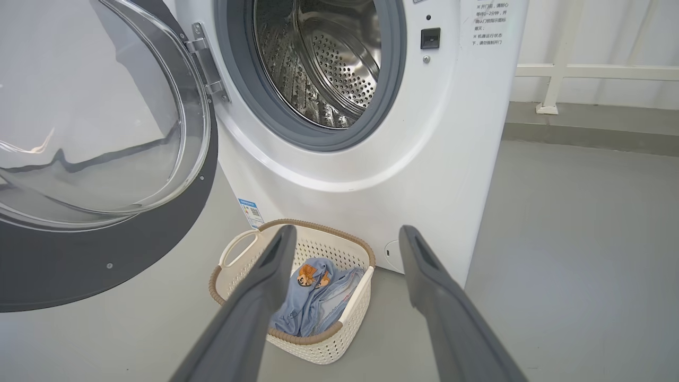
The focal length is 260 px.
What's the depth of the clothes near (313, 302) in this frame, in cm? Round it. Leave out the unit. 43
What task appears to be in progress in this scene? A laundry task appears to be in progress, with fabric being moved into or out of a washing machine.
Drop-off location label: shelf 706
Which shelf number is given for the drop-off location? Shelf 706
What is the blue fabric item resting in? The blue fabric item is resting in a cream basket with a brown rim.
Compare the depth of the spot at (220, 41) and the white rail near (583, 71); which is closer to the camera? spot at (220, 41)
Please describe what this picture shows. The picture shows two dark gripper fingers in front of a white front-loading machine with its round door open, beside a basket holding blue fabric on a grey floor.
